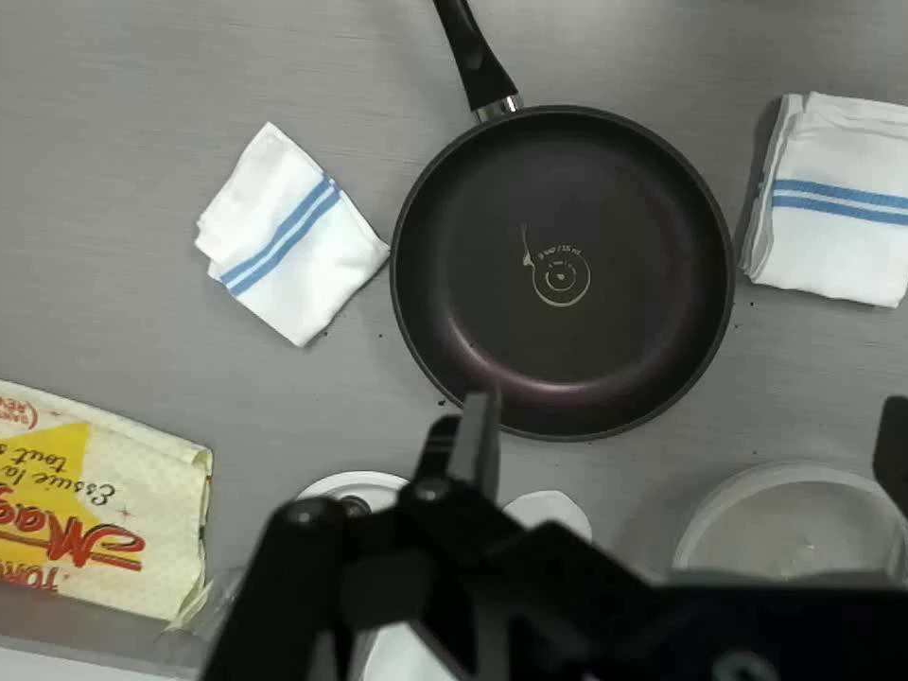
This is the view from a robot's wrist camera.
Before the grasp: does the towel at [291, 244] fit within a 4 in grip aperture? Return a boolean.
false
